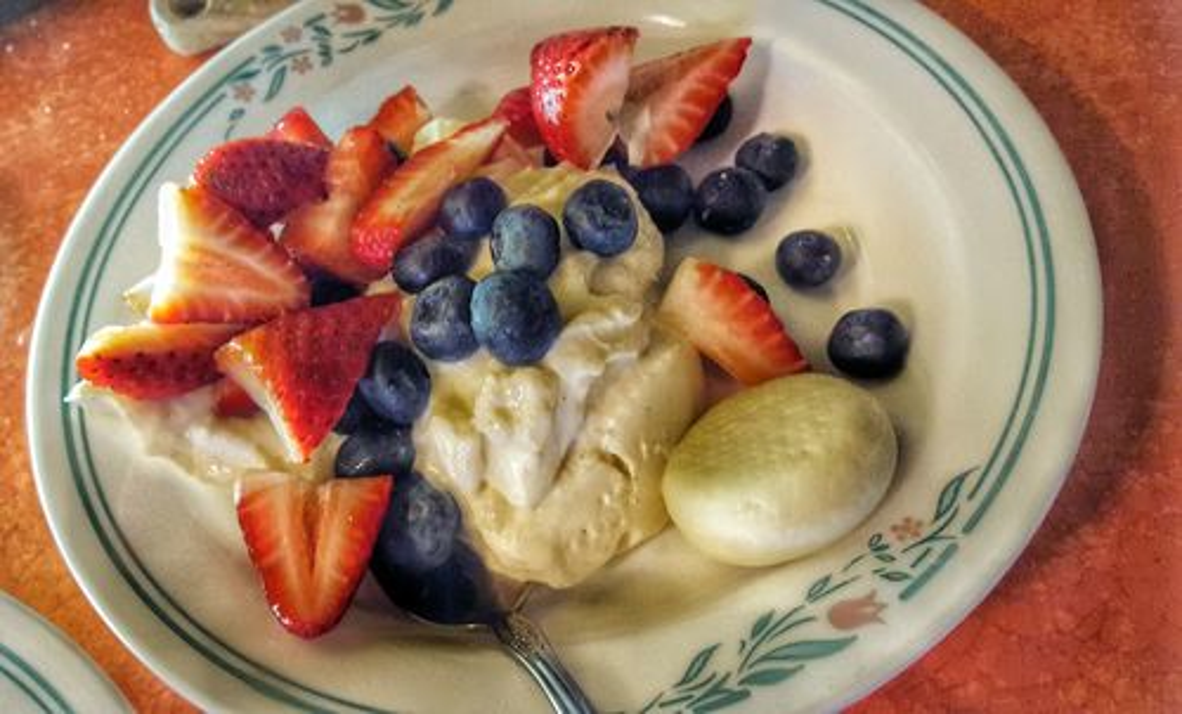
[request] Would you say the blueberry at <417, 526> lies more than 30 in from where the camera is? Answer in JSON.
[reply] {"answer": false}
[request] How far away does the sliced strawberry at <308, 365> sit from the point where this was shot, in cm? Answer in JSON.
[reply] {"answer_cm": 36.0}
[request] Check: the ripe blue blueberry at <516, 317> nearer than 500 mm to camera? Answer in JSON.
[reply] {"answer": true}
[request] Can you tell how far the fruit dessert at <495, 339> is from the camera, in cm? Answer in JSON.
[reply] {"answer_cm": 35.2}
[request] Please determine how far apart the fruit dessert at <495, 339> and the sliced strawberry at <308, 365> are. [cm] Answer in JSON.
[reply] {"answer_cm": 3.9}
